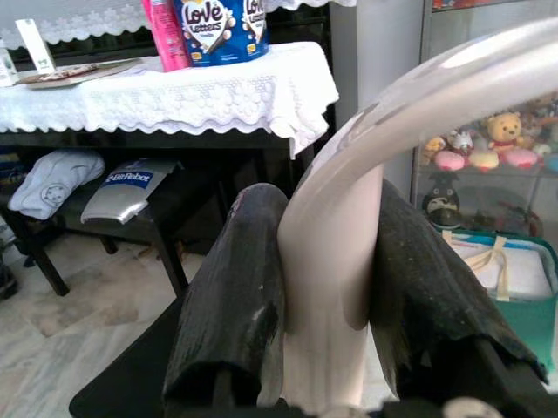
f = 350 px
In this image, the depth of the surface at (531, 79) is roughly 61 millimetres.
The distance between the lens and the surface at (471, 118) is 66 millimetres.
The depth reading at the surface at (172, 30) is 706 millimetres.
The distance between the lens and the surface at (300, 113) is 619 millimetres.
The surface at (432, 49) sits 844 millimetres from the camera.
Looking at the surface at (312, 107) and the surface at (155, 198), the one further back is the surface at (155, 198).
